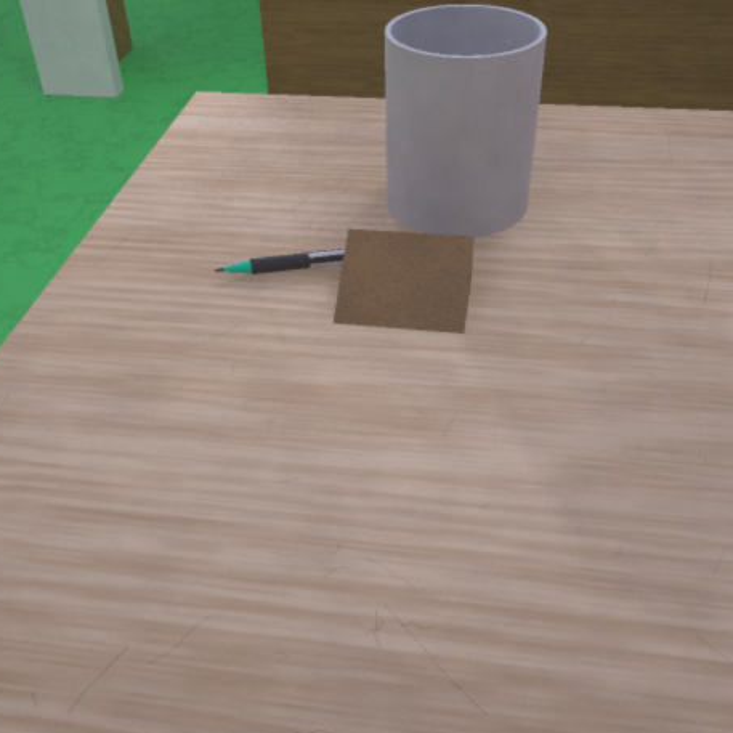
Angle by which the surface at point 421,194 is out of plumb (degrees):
0°
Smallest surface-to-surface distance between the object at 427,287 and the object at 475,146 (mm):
46 mm
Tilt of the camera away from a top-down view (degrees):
51°
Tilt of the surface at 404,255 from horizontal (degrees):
29°
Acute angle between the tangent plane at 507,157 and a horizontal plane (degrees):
90°
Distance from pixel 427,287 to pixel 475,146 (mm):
92 mm
